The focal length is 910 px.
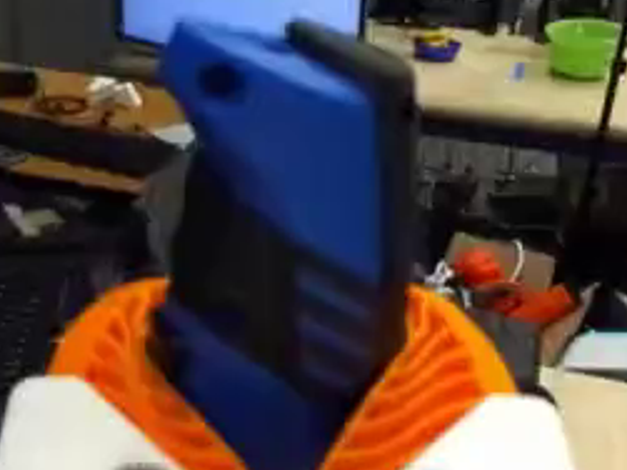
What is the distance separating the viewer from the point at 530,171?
3.960m

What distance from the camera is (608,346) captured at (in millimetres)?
1046

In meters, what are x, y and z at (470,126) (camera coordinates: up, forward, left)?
(0.306, 2.605, -0.439)

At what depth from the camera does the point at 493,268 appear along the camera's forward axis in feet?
4.425

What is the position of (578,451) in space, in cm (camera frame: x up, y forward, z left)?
(-19.0, 81.5, -23.0)

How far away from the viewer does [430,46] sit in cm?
312.6

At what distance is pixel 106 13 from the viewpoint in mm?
4237

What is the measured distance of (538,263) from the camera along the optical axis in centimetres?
137.8

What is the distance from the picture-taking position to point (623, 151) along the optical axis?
8.389ft

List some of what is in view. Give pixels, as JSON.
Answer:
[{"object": "screwdriver", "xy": [283, 253]}]

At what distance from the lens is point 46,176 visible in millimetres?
1685
